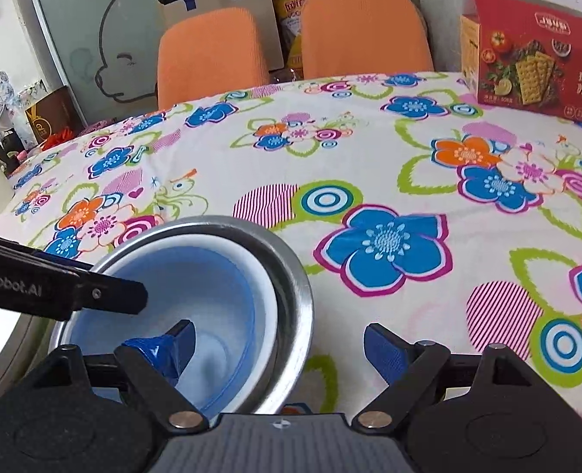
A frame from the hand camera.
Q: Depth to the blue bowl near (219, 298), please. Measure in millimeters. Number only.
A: 155
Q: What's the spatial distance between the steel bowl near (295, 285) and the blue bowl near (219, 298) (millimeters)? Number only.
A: 48
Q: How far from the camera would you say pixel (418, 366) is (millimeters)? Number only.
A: 77
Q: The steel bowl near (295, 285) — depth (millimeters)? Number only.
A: 128
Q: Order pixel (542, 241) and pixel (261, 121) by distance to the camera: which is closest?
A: pixel (542, 241)
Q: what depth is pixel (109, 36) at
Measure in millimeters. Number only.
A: 1204
